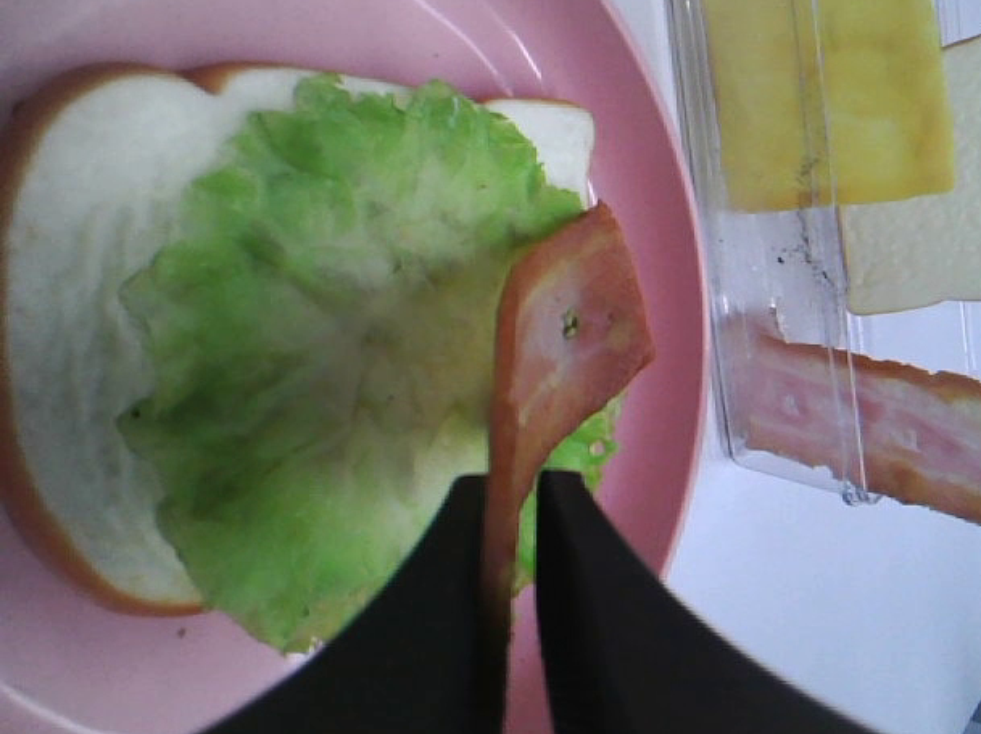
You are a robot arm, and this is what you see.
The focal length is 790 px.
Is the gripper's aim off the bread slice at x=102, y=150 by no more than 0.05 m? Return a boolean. false
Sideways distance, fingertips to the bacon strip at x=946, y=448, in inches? right by 5.0 in
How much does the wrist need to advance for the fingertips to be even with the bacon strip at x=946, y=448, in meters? approx. 0.100 m
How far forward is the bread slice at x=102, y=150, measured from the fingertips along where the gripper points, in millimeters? approx. 27 mm
